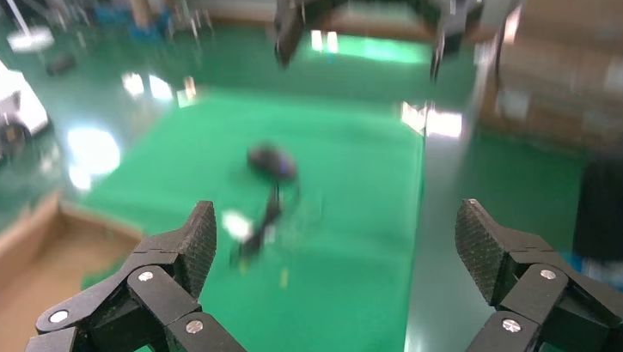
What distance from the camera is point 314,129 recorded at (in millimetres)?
724

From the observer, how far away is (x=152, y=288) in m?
0.098

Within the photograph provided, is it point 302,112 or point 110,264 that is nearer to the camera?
point 110,264

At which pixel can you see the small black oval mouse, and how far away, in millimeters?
(271,161), 650 millimeters

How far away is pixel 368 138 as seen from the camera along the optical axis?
27.57 inches

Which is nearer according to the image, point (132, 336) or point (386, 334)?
point (132, 336)

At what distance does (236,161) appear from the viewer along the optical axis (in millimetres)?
664

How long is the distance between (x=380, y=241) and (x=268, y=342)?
0.680ft

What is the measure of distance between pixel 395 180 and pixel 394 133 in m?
0.125

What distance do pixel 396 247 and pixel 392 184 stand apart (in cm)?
12.5

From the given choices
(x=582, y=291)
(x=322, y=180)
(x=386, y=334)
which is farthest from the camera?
(x=322, y=180)

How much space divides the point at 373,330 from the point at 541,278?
381mm

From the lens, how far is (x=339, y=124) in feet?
2.396

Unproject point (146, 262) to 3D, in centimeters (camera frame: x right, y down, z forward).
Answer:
(-5.0, 2.6, 11.3)

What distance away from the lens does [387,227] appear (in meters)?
0.554

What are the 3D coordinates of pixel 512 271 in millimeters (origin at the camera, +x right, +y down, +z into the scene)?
(61, 29, 112)

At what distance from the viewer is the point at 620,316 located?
0.088m

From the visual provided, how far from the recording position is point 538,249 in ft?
0.383
